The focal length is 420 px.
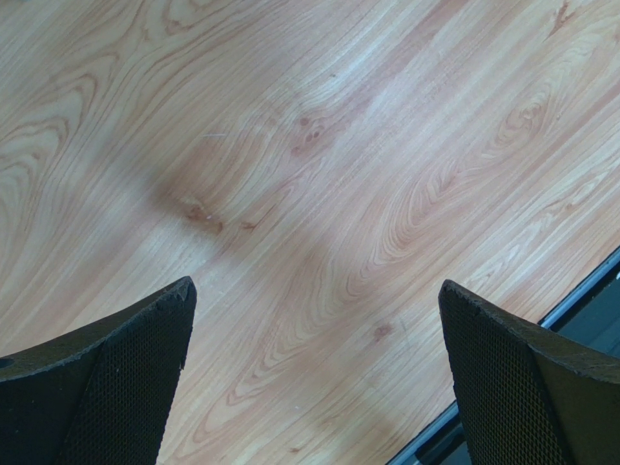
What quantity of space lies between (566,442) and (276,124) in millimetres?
235

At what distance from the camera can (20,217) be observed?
0.832 feet

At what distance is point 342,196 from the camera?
29.5 cm

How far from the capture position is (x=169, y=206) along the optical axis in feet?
0.89

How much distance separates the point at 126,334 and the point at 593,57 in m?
0.36

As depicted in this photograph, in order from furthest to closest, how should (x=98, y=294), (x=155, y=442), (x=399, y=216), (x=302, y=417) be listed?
(x=302, y=417) → (x=399, y=216) → (x=98, y=294) → (x=155, y=442)

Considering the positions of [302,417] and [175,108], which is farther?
[302,417]

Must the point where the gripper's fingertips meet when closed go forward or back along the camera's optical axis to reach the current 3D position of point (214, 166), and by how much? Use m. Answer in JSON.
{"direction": "forward", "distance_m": 0.120}

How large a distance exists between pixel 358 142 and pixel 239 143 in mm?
80

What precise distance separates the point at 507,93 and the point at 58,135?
0.969 feet

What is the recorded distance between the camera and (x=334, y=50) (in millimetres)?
263

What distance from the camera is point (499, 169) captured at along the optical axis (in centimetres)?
31.6

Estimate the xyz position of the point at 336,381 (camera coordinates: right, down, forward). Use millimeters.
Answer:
(22, 124, 347)

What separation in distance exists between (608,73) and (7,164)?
1.357 ft

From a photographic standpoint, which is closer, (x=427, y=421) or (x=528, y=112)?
(x=528, y=112)

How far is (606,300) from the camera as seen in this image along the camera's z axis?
38.5cm

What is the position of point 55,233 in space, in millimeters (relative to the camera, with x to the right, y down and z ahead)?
(-157, 1, 261)

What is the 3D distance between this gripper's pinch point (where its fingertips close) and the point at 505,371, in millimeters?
70

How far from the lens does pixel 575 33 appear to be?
11.57 inches

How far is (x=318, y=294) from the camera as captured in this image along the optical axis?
0.32 meters

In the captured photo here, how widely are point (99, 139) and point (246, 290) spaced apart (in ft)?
0.45

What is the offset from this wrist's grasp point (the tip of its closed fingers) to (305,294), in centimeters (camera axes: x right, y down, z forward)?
(-0.5, 2.6, 16.5)

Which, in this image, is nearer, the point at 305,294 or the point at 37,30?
the point at 37,30

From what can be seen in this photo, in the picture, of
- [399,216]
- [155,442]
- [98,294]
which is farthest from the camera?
[399,216]

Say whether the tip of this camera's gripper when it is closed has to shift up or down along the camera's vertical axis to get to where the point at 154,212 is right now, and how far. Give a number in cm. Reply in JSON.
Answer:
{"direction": "up", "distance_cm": 3.3}

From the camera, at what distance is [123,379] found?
94 millimetres

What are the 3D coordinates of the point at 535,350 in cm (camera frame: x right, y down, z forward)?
(4.6, 2.4, 8.4)
